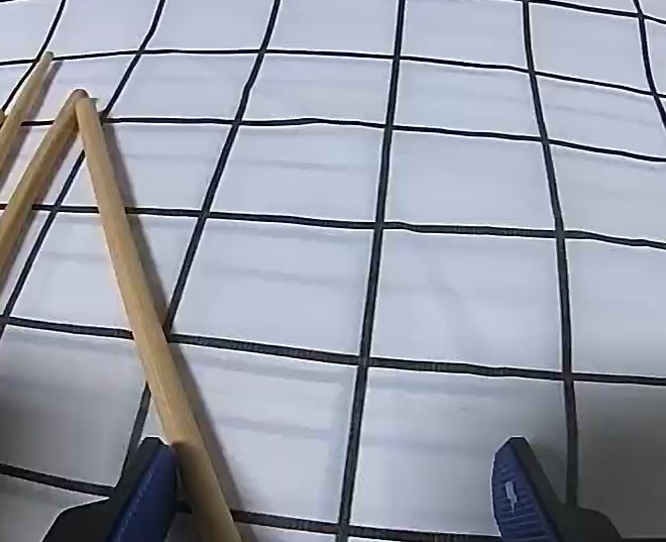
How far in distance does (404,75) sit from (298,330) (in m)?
0.10

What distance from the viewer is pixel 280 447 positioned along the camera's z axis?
12.6 centimetres

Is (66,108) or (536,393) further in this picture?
(66,108)

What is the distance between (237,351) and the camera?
140 millimetres

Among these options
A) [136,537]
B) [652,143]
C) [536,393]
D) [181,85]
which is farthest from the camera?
[181,85]

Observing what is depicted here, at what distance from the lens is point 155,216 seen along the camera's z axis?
0.545 feet

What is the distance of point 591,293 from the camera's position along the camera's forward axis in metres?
0.14

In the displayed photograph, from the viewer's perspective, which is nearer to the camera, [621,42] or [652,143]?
[652,143]

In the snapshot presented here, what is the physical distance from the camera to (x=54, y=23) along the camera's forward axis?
0.23 meters

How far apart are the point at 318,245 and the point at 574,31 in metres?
0.14

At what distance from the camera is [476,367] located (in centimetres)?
13.6

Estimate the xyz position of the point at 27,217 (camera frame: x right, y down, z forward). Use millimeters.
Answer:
(-90, -17, 168)

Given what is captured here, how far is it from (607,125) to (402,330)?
104 mm

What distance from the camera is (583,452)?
0.400 ft

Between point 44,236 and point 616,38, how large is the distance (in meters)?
0.21

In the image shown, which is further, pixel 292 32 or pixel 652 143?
pixel 292 32

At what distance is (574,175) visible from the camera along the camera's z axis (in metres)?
0.17

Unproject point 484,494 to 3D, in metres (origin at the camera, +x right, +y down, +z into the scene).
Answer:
(0.031, 0.045, 0.118)

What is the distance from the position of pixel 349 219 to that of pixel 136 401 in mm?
71

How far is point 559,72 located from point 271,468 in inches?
6.47

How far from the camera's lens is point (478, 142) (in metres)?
0.18

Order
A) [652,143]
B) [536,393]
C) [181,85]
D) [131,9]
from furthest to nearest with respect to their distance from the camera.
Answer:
[131,9] > [181,85] > [652,143] > [536,393]

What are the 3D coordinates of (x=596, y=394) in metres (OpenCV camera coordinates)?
(0.060, 0.027, 0.129)
